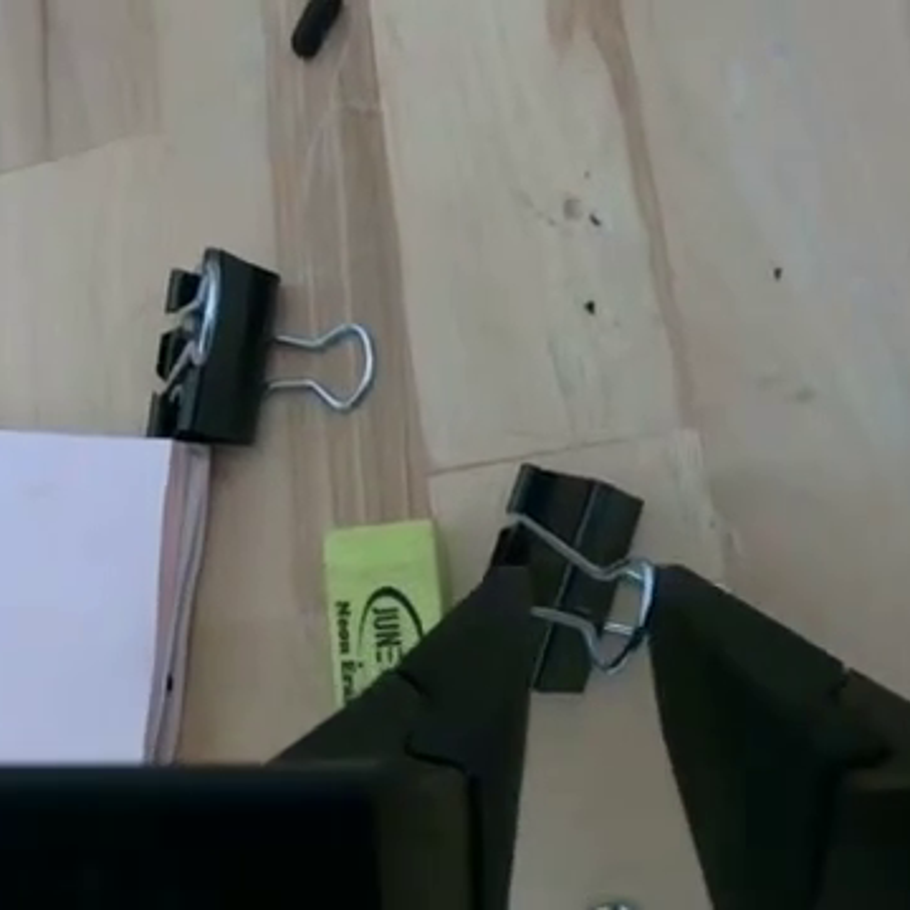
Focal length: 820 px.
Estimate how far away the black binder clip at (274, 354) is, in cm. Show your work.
True span ~ 4.1 cm
Endpoints: (159, 339), (374, 368)
Apparent span = sqrt((374 - 159)**2 + (368 - 339)**2) = 217 px
Distance from the camera = focal length * true span / apparent span = 820 * 4.1 / 217 = 15.5 cm
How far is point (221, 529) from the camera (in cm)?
15.7
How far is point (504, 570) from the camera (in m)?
0.104
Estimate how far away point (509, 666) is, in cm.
7.9
